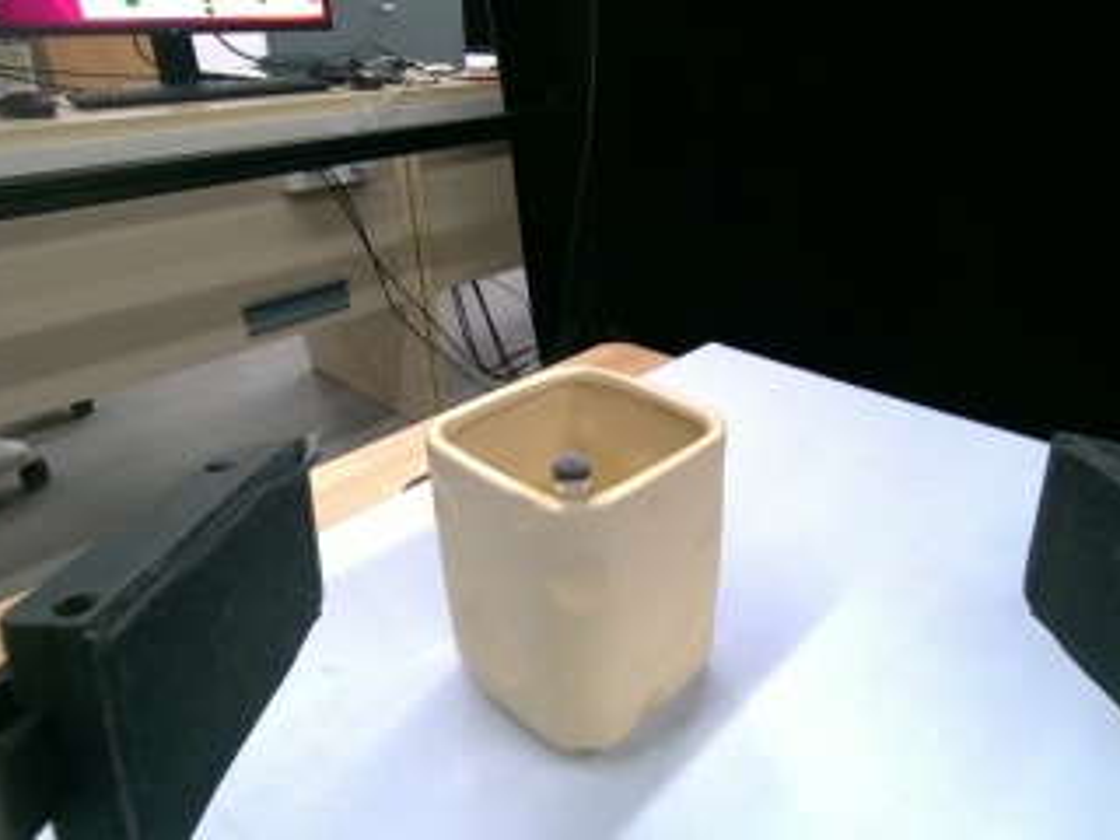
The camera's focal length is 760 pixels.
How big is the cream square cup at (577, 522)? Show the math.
Real span ≈ 13.6 cm
Edges: (577, 369), (577, 747)
Apparent span = 747 − 369 = 378 px
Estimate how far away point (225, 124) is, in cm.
118.8
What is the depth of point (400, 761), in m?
0.268
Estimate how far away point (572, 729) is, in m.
0.254
